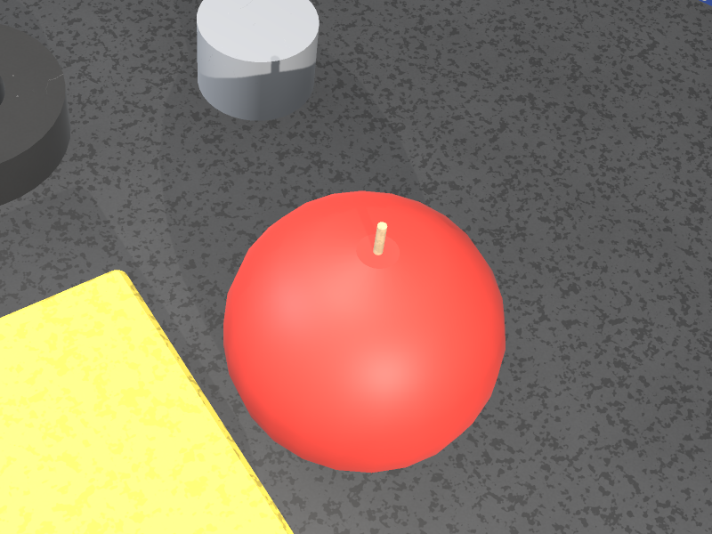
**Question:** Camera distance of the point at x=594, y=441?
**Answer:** Roughly 367 millimetres

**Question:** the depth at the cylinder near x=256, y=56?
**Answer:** Roughly 413 millimetres

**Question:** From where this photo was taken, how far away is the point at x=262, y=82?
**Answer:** Roughly 419 millimetres

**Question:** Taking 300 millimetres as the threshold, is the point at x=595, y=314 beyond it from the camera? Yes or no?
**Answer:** Yes

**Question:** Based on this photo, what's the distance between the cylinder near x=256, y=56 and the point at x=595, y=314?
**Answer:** Roughly 141 millimetres

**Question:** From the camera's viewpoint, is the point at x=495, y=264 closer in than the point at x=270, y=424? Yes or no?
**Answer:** No

